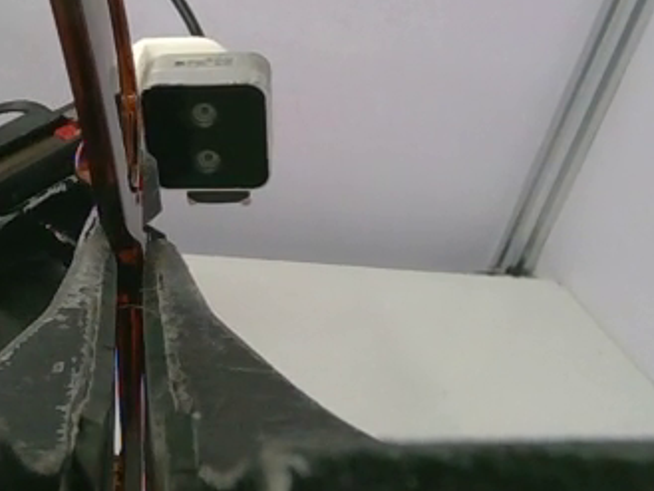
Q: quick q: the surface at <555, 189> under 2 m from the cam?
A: yep
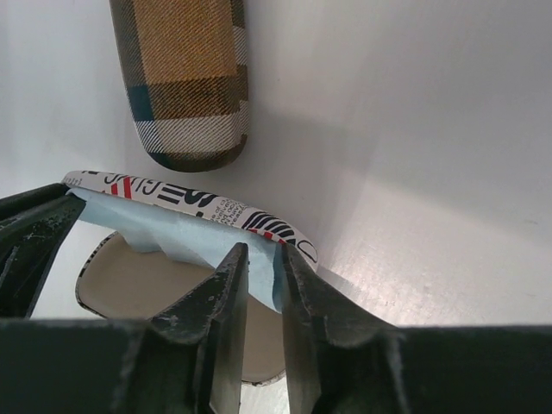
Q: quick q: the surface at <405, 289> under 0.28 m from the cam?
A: yep
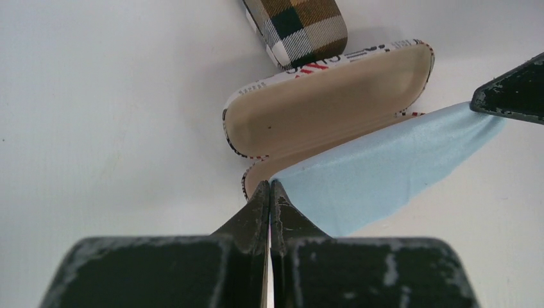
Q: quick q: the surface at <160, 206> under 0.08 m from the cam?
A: nope
